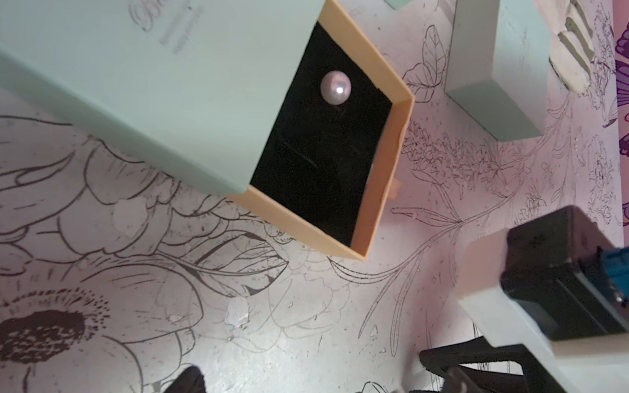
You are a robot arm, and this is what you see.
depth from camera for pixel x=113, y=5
About 93 millimetres.
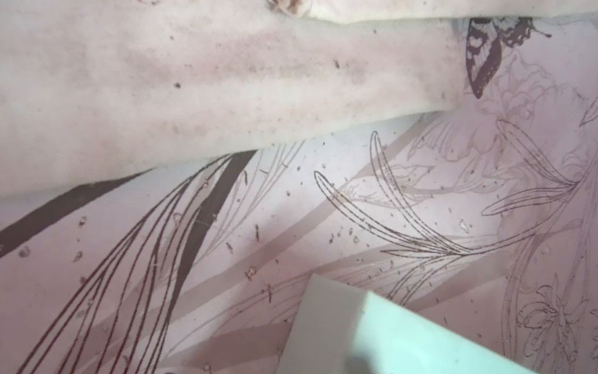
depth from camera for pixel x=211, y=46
About 108 millimetres.
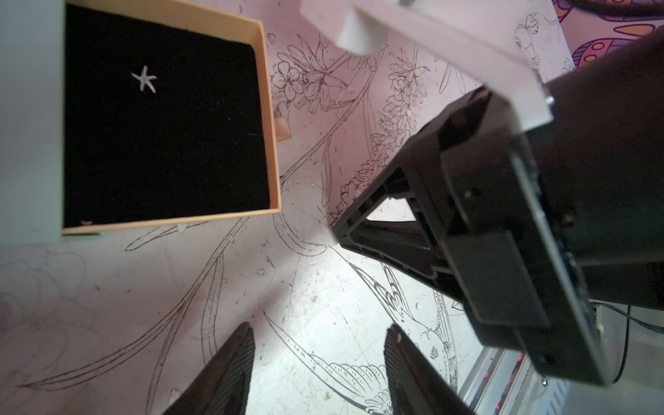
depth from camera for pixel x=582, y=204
About 70 millimetres.
